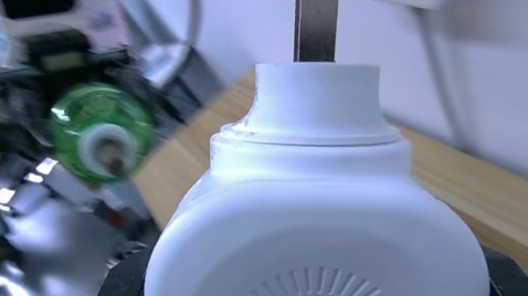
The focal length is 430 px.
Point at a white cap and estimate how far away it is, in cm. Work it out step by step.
Pixel: (310, 104)
Opposite edges: (310, 63), (310, 144)
Span in the image = 144 - 63 = 81 px
Physical span: about 1.3 cm
Depth = focal length * physical span / span in the image = 430 * 1.3 / 81 = 6.9 cm
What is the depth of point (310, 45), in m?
0.079
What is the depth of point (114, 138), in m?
0.222
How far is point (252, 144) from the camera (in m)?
0.070
